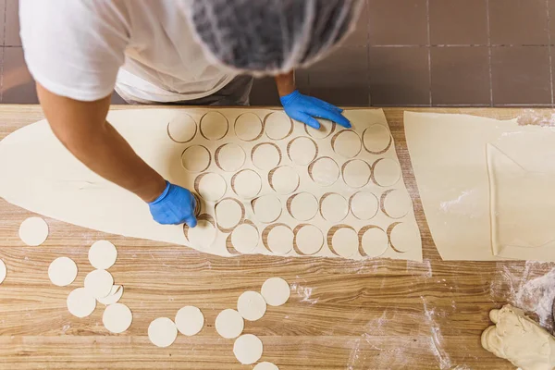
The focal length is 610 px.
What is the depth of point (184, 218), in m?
1.450
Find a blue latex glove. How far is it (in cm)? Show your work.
Position in the image: (312, 110)
Edges: (279, 99), (350, 122)
Size in pixels = √((350 - 279)² + (122 - 99)²) = 75 px
True size ≈ 18.5 cm
Depth = focal length · true size / size in pixels = 610 · 18.5 / 75 = 150.5 cm
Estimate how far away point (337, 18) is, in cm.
87.0
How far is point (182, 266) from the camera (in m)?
1.462
